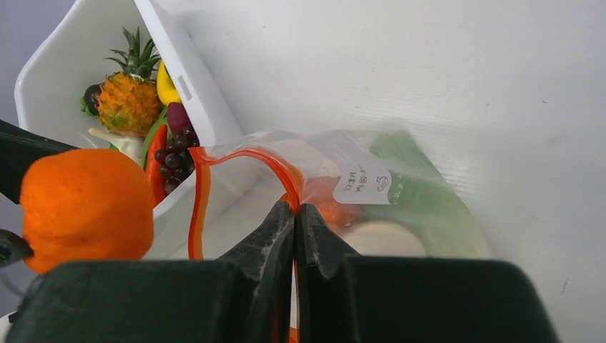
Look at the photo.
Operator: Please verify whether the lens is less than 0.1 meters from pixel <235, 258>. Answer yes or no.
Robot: Yes
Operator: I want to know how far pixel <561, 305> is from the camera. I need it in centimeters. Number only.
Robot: 28.8
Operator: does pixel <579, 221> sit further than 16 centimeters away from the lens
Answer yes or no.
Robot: Yes
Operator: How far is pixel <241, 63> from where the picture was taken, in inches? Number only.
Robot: 20.1
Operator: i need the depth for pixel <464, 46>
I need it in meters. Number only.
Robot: 0.363
